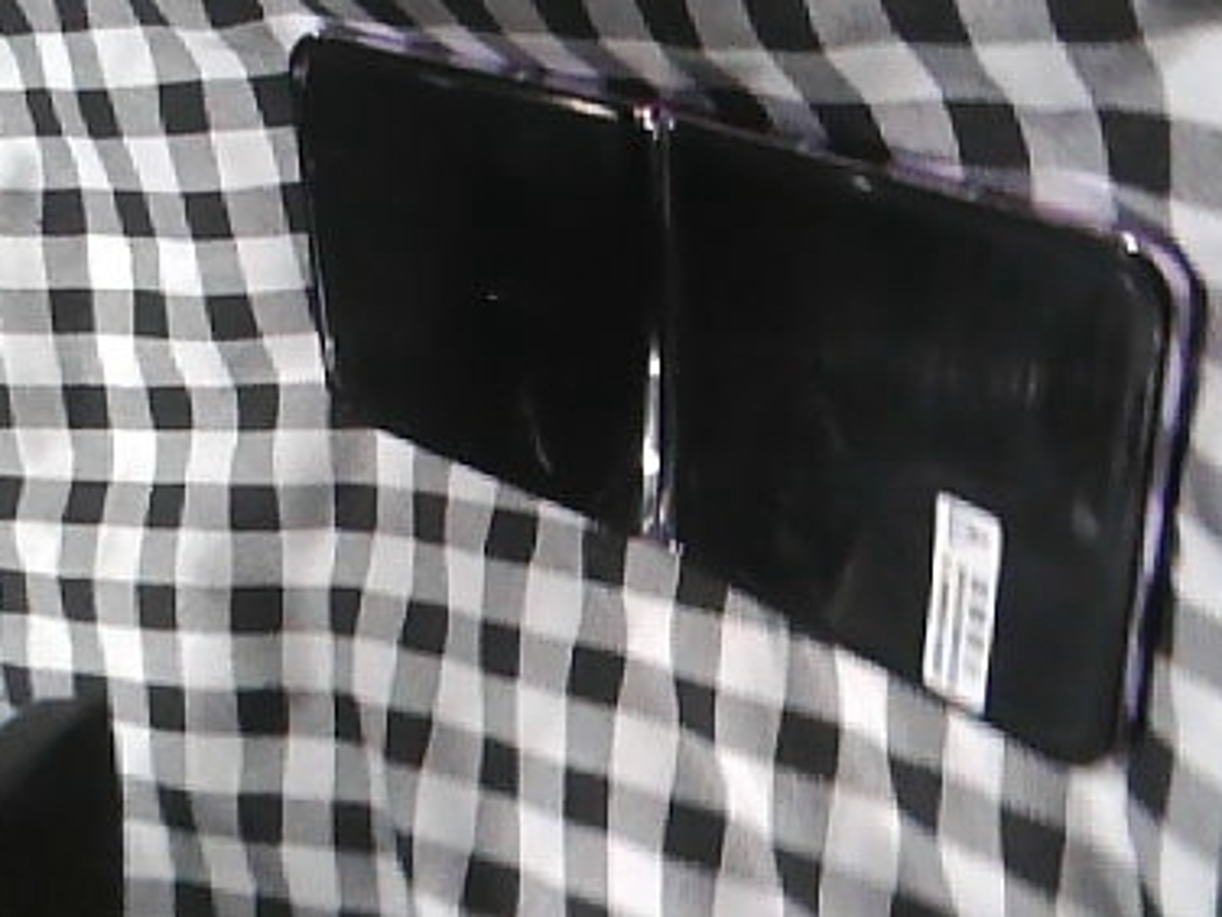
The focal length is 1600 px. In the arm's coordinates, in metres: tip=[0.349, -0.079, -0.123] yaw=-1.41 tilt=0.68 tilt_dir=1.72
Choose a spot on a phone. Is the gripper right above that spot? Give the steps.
Phone: pixel (726, 382)
Spot straight below the gripper: (1162, 462)
Gap right in the picture ≈ -0.067 m
Gap up in the picture ≈ -0.008 m, after correcting for the viewing angle (in raw pixels, the point is above the landing spot)
Picture right, in the arm's axes = (cos(yaw), sin(yaw)) = (cos(-1.41), sin(-1.41)) = (0.160, -0.987)
Picture up, in the arm's axes = (-sin(yaw), cos(yaw)) = (0.987, 0.160)
Move = gap right × picture right + gap up × picture up = -0.067 × (0.160, -0.987) + (-0.008) × (0.987, 0.160) = (-0.019, 0.065) m
New position = tip + move = (0.349, -0.079) + (-0.019, 0.065) = (0.330, -0.014) m
Length of the move = √((-0.019)² + 0.065²) = 0.068 m
Lined up (within 0.02 m)? 0.068 ≥ 0.02, so no
